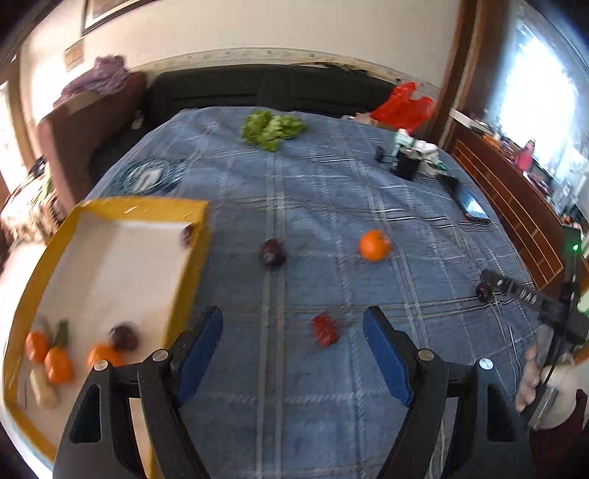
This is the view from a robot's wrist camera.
<question>Could you estimate how far point (413, 199) is from the camera?
1: 8 in
2: 5 in
3: 14 in</question>
<answer>3</answer>
<question>Point (204, 278) closer than point (461, 176)?
1: Yes
2: No</question>
<answer>1</answer>
<question>depth of point (358, 264)
1: 3 in
2: 17 in
3: 6 in
4: 10 in</question>
<answer>4</answer>
<question>What distance separates point (288, 56) from point (413, 199)?
1: 58 in
2: 27 in
3: 123 in
4: 13 in</question>
<answer>1</answer>
<question>Let me check the distance from point (449, 343) to point (399, 199).
1: 18 in
2: 10 in</question>
<answer>2</answer>
<question>Distance between point (461, 176) and point (358, 264) please
1: 12 in
2: 19 in</question>
<answer>2</answer>
<question>depth of point (399, 199)
1: 6 in
2: 14 in</question>
<answer>2</answer>
<question>Nearer to camera: point (449, 343), or point (288, 56)?
1: point (449, 343)
2: point (288, 56)</question>
<answer>1</answer>
